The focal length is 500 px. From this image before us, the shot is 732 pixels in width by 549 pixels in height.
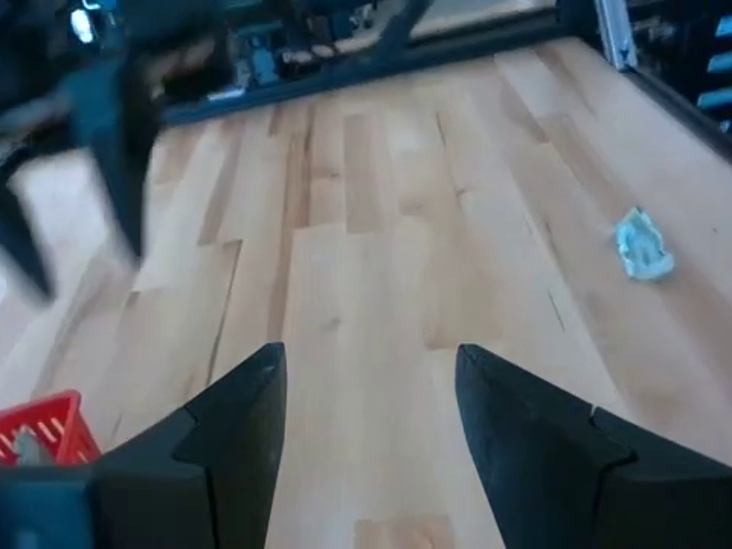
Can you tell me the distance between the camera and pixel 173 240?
1.385 feet

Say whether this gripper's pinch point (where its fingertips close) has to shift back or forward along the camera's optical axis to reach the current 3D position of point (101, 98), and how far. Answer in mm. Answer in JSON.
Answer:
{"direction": "forward", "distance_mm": 72}

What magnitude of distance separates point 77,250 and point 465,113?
1.287ft

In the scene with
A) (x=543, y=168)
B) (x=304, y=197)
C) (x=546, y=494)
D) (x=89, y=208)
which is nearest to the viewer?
(x=546, y=494)

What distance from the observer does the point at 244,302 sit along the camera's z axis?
0.344 m

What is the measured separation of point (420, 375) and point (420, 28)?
51.6 centimetres

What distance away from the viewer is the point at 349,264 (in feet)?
1.164

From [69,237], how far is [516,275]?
0.409 meters

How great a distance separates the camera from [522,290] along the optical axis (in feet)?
1.007

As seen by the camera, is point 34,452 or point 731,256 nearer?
point 34,452

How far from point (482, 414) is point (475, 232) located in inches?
10.80

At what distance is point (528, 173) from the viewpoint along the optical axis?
0.399 meters

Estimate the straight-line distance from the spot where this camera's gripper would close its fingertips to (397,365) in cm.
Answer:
17.5

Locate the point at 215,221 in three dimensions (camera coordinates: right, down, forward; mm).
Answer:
(-134, -47, 430)

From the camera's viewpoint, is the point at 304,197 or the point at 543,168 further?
the point at 304,197

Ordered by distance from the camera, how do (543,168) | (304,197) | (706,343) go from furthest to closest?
(304,197)
(543,168)
(706,343)

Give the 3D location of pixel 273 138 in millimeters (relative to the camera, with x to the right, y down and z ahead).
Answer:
(-101, -148, 532)

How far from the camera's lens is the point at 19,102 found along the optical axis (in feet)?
0.606

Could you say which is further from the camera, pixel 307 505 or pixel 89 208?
pixel 89 208

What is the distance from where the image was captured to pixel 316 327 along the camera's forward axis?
0.315m

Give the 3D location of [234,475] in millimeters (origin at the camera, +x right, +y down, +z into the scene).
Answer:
(-18, 27, 66)

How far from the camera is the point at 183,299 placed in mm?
359

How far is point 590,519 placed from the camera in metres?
0.063

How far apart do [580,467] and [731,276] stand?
0.284 metres

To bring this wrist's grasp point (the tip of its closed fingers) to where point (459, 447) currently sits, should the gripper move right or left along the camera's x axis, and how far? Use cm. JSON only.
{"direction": "right", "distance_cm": 4.3}

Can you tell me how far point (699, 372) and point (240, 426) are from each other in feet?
0.832

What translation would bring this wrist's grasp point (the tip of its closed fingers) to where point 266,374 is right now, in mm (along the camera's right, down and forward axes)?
(-19, -2, -23)
